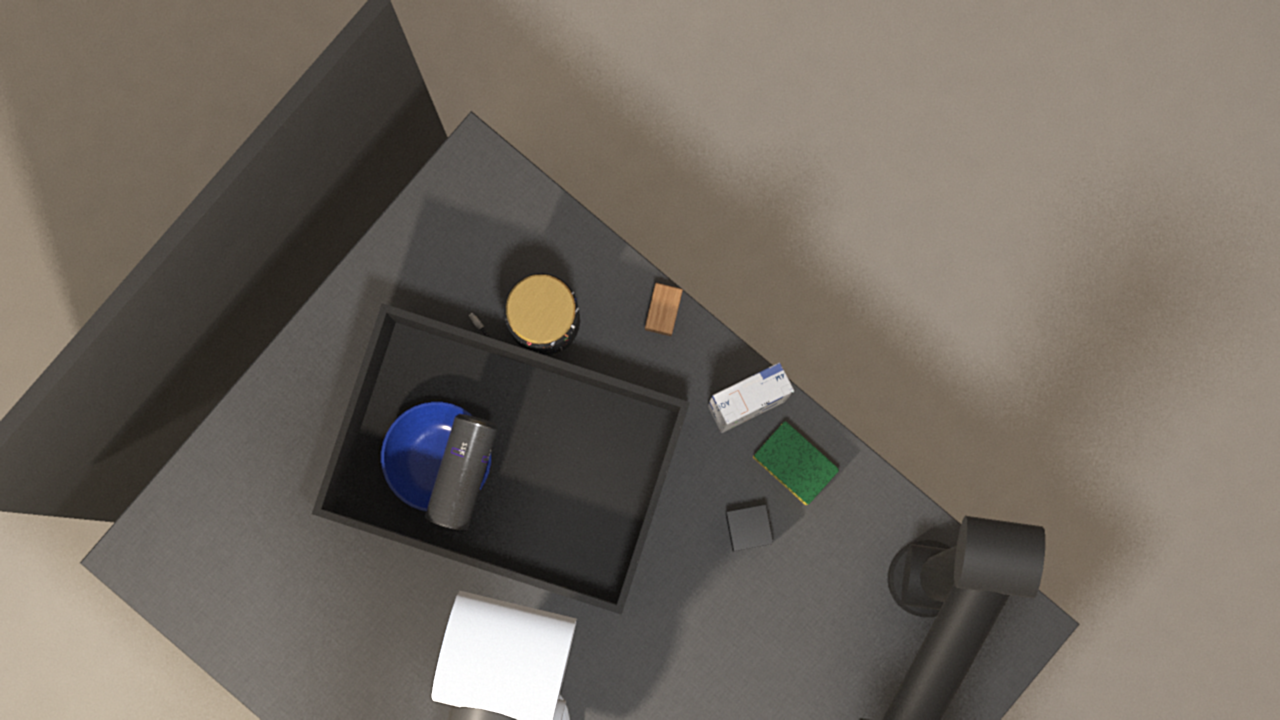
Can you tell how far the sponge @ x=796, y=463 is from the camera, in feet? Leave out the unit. 9.8
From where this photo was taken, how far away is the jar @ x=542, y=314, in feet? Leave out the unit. 9.5
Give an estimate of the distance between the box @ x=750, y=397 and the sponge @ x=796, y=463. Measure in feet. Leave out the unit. 0.6
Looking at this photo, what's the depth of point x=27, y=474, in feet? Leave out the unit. 9.7
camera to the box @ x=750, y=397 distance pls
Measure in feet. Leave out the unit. 9.3
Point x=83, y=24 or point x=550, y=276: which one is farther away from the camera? point x=83, y=24
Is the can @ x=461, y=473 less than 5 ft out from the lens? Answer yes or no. No
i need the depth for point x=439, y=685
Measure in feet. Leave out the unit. 7.2
